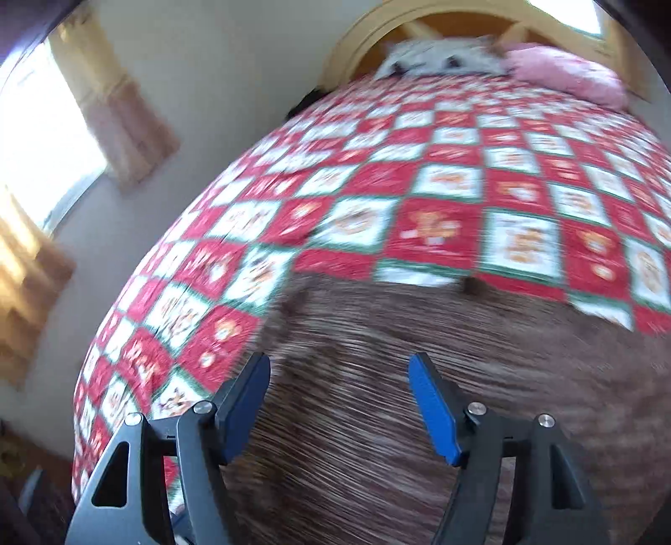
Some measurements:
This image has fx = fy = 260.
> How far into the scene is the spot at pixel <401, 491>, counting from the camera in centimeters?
It's 12.8cm away.
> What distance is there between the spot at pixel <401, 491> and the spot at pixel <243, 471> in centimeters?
Around 12.5cm, point to point.
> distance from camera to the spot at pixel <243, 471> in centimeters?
It's about 16.3cm away.
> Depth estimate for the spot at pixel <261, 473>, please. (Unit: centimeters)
15.9cm, roughly.
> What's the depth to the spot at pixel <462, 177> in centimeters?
About 28.6cm.
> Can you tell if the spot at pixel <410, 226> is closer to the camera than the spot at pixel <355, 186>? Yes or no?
yes
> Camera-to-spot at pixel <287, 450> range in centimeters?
Depth: 16.7cm.
